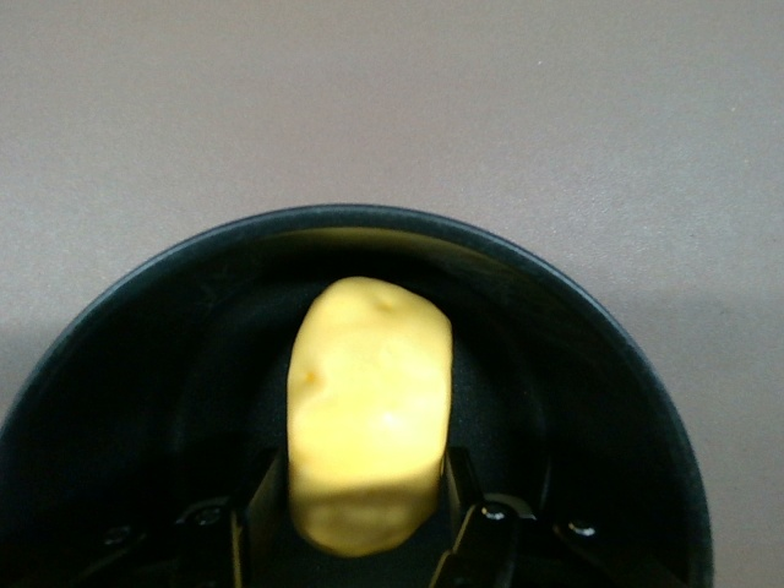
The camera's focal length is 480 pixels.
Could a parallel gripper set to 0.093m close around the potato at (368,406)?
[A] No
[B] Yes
[B]
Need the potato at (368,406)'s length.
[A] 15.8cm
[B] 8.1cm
[B]
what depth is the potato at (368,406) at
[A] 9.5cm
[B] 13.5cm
[B]
